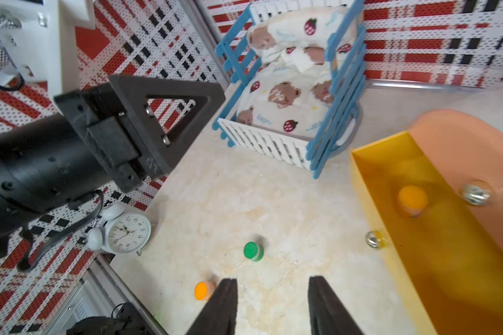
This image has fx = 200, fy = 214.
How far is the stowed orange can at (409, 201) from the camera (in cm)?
25.0
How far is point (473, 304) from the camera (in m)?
0.225
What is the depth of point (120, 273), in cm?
55.4
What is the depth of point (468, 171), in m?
0.191
